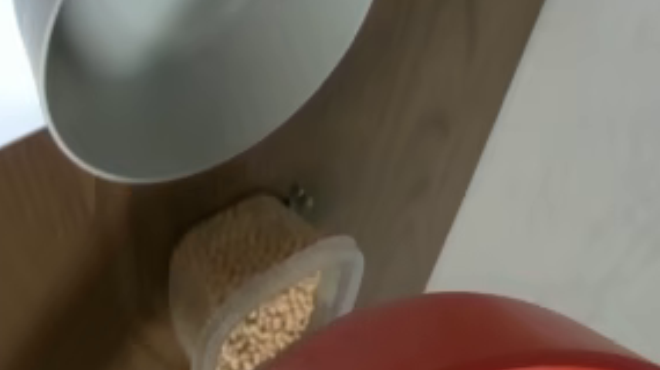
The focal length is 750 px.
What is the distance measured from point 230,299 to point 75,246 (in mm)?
89

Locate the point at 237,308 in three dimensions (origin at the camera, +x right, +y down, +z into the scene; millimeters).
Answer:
(-51, 67, 402)

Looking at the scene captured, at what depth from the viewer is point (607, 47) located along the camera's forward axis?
52.9 cm

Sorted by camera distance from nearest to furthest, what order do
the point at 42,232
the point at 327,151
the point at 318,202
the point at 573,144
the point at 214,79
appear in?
the point at 214,79, the point at 42,232, the point at 327,151, the point at 318,202, the point at 573,144

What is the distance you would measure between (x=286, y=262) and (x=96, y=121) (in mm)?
194

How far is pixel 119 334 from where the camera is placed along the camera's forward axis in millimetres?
485

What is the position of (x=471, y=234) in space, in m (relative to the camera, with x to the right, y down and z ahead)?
(0.131, 0.048, 0.750)

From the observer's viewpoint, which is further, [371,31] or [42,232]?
[371,31]

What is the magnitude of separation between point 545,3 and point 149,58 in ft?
1.187

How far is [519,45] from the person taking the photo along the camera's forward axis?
22.51 inches

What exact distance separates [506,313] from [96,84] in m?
0.198

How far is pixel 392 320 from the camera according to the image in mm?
85

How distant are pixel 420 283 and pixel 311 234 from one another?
410 mm

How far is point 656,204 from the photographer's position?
56.0cm

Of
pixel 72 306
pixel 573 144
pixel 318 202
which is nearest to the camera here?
pixel 72 306

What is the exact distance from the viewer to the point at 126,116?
252 millimetres

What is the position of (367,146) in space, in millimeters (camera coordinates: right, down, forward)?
(23, -26, 530)

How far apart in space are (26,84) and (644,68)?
0.399 m

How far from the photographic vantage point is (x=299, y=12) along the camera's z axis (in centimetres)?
26.7

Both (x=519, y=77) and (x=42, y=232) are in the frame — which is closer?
(x=42, y=232)

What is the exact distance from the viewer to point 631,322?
637mm

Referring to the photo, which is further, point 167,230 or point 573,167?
point 573,167

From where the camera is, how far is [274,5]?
271 mm
